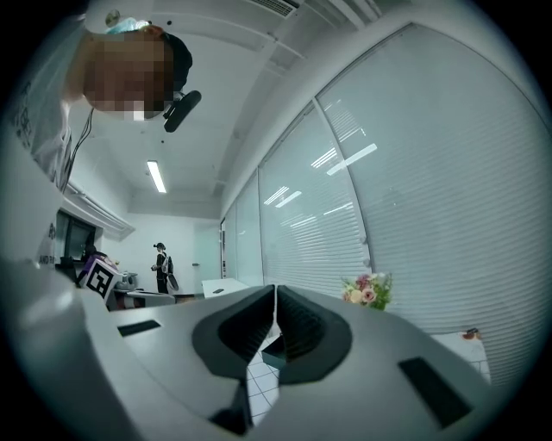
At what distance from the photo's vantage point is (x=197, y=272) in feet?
11.461

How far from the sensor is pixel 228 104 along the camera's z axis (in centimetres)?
165.1

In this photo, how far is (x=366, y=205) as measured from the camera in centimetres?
56.2

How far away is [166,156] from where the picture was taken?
7.633ft

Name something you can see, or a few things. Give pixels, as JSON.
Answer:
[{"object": "person", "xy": [159, 265]}]

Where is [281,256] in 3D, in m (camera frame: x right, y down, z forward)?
(0.035, 0.312, 1.135)

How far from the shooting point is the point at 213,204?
14.219 ft

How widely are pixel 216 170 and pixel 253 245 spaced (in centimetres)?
265.7

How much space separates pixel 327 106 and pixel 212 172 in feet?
11.070

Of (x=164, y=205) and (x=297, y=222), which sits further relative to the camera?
(x=164, y=205)

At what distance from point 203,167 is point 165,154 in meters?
1.022

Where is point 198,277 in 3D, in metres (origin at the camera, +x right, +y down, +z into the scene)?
(-2.429, 1.740, 3.457)

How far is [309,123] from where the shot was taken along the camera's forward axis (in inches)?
36.79

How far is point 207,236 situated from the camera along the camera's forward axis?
3.953m

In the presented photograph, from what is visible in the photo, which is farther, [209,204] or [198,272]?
[209,204]

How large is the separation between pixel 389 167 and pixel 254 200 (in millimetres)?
1532

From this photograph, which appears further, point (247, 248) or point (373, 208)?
point (247, 248)

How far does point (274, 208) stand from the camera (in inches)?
50.95
